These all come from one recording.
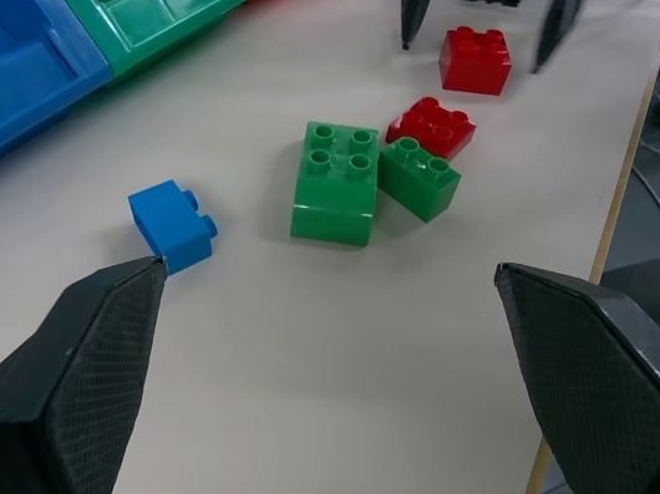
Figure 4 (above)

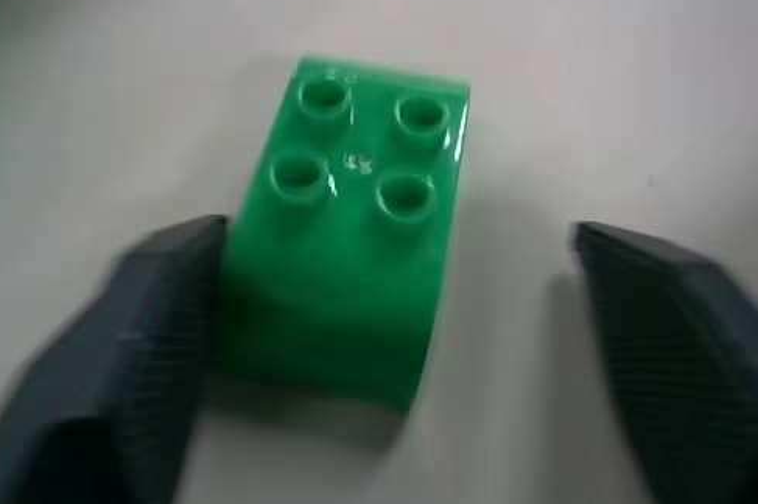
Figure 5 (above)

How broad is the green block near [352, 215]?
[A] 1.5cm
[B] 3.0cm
[B]

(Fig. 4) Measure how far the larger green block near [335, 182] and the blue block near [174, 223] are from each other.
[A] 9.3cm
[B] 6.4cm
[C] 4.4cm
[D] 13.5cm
[B]

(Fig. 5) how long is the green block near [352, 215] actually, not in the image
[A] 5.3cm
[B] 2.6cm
[A]

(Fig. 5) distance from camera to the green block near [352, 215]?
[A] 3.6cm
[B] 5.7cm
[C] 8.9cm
[C]

